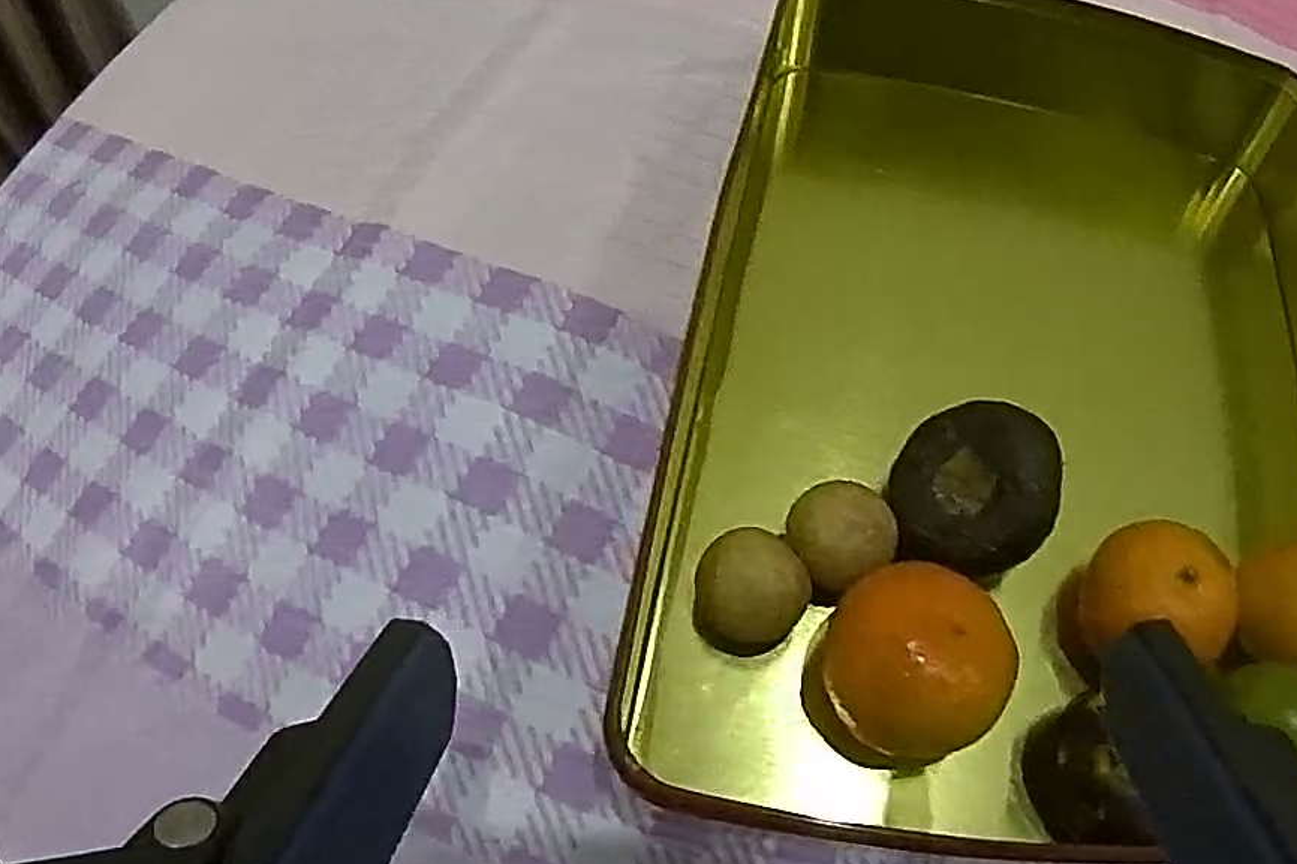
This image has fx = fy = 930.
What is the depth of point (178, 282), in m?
0.237
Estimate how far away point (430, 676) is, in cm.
10.0
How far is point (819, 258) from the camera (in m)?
0.257
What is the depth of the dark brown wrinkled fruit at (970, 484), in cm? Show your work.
Real size ≈ 3.8 cm
Endpoints: (894, 463), (1057, 509)
Apparent size = √((1057 - 894)² + (509 - 463)²) = 169 px
Depth = focal length × real size / apparent size = 930 × 3.8 / 169 = 20.9 cm
